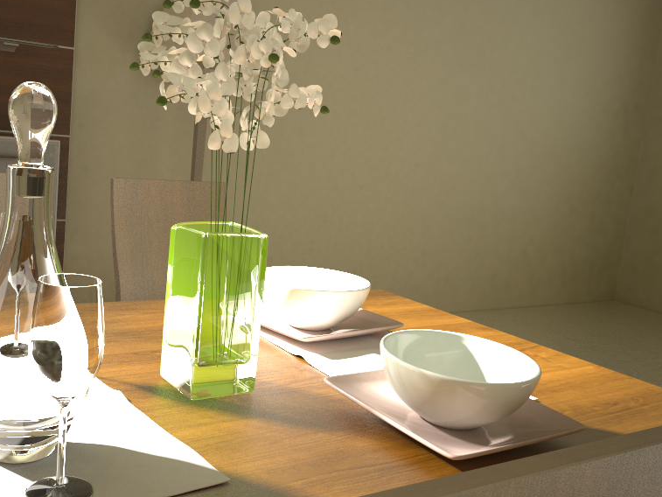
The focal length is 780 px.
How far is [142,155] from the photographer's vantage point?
12.9 ft

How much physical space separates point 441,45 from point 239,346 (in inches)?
165

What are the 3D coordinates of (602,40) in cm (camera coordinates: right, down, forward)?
(204, -156, 599)

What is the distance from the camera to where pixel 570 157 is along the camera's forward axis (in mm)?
6026

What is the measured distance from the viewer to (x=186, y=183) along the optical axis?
2.18 metres

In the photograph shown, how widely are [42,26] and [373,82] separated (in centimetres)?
202

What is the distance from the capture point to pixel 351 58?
15.1ft

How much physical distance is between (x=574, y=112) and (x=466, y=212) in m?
1.28

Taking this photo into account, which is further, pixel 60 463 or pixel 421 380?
pixel 421 380

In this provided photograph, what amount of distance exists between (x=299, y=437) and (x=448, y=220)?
4.41 metres

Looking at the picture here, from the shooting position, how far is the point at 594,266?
6483 millimetres

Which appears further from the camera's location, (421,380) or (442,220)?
(442,220)

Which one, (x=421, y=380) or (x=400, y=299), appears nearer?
(x=421, y=380)

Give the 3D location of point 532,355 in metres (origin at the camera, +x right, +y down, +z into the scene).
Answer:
(0.41, 0.22, 1.60)

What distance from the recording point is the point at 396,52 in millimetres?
4804

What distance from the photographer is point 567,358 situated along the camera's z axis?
5.30ft

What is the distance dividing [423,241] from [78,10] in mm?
2673

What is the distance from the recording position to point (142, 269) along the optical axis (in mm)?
2068

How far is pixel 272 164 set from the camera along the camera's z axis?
4411 millimetres

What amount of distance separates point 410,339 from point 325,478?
35 centimetres

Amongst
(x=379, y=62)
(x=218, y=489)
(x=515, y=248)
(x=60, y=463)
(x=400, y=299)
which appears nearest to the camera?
(x=60, y=463)

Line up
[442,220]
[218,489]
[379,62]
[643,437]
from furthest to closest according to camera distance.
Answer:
[442,220] > [379,62] > [218,489] > [643,437]

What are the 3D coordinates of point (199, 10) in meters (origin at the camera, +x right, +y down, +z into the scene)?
(-0.17, -0.31, 1.02)
